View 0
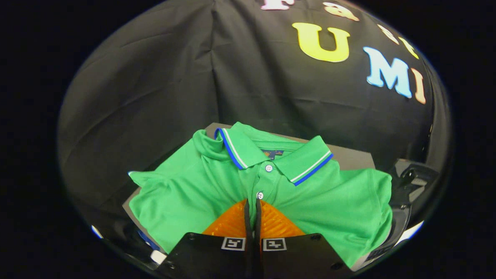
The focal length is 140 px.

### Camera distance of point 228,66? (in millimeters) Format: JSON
{"result_mm": 638}

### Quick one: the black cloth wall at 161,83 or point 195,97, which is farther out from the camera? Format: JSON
{"result": "point 195,97"}

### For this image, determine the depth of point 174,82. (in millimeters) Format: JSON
{"result_mm": 521}

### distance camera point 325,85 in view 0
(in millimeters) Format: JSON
{"result_mm": 578}

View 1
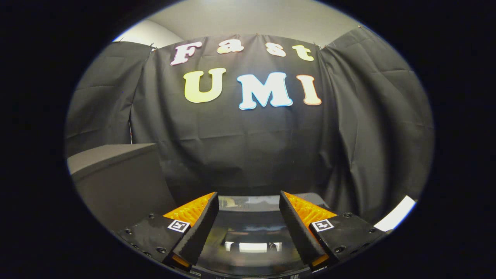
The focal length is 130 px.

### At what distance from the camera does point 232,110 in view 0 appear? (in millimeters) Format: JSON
{"result_mm": 798}

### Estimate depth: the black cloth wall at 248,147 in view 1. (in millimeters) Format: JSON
{"result_mm": 797}

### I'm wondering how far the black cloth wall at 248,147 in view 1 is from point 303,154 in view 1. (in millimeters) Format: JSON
{"result_mm": 396}

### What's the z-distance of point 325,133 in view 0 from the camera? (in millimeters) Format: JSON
{"result_mm": 705}

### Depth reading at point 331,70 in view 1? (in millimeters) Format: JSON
{"result_mm": 762}

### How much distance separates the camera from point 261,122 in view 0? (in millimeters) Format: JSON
{"result_mm": 813}

